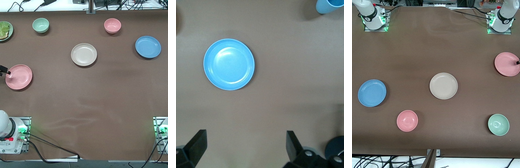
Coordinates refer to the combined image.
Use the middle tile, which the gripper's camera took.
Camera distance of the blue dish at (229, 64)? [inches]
About 21 inches
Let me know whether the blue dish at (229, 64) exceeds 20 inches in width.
No
